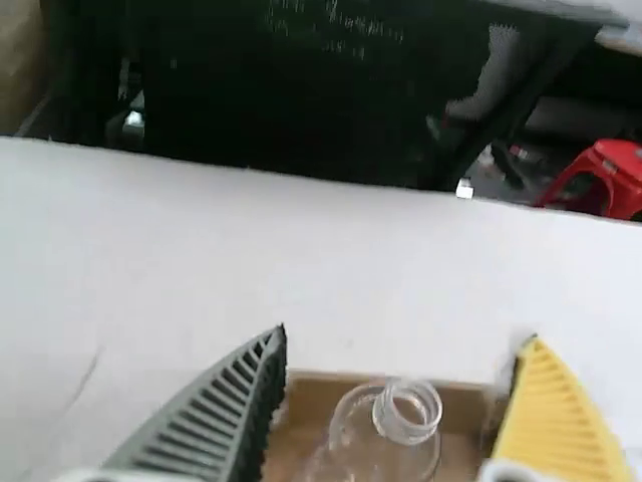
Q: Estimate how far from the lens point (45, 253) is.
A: approx. 30.7 centimetres
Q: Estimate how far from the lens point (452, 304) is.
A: approx. 37.8 centimetres
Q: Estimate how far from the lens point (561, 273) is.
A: approx. 44.4 centimetres
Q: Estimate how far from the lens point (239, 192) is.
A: approx. 42.1 centimetres
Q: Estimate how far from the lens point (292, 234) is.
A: approx. 39.7 centimetres
